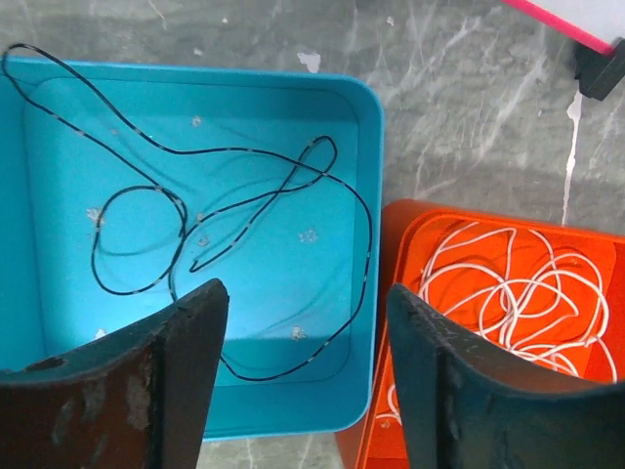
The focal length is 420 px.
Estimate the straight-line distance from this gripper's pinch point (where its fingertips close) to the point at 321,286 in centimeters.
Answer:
12.0

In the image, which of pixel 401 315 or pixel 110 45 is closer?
pixel 401 315

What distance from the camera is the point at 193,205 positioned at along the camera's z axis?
0.248 metres

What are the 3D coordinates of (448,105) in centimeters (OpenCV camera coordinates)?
(8.5, -8.1, 26.0)

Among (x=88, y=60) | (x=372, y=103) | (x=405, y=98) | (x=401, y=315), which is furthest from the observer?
(x=405, y=98)

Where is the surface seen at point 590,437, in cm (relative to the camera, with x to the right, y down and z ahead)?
(2.8, 2.1, 4.2)

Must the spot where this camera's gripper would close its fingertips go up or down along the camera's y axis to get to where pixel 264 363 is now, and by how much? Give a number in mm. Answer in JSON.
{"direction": "down", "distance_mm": 65}

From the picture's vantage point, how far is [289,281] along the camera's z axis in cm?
26.4

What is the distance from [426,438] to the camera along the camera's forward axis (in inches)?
3.61

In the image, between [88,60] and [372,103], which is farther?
[88,60]

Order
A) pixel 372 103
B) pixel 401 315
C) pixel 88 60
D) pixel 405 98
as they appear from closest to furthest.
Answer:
1. pixel 401 315
2. pixel 372 103
3. pixel 88 60
4. pixel 405 98

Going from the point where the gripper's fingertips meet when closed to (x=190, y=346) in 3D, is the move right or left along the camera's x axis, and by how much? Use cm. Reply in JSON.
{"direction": "left", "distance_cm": 2.9}

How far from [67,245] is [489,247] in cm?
26.1

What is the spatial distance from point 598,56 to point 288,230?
0.207 metres

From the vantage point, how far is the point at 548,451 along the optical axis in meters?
0.049

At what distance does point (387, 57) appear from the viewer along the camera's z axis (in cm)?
25.0

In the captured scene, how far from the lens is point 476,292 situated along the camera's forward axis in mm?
261

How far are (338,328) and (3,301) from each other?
0.597 feet

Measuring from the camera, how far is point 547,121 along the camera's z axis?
271mm

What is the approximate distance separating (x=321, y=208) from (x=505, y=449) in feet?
0.684

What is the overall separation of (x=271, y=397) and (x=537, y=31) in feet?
0.918

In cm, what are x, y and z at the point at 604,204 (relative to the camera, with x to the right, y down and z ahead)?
(20.5, -2.1, 28.9)

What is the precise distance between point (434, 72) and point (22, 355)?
0.918ft

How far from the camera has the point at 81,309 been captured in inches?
9.83

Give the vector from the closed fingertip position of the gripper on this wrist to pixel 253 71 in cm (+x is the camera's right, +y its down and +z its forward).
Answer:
(-2.4, -9.0, 3.6)

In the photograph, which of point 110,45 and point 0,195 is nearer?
point 0,195

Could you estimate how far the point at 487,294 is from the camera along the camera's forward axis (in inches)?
11.15
